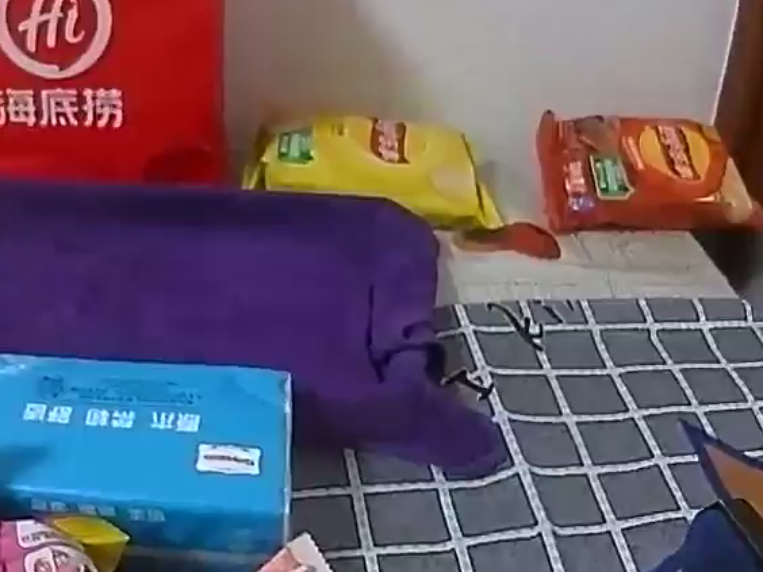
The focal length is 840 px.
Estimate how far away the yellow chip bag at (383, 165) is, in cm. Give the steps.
True size ≈ 17.0 cm
Edge pixels: (260, 140), (483, 186)
Size in the image = sqrt((483 - 260)^2 + (186 - 140)^2) = 228 px
Distance from the camera = focal length * true size / size in the image = 840 * 17.0 / 228 = 62.6 cm
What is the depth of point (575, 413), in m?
0.446
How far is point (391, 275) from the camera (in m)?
0.508
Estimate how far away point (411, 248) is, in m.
0.536
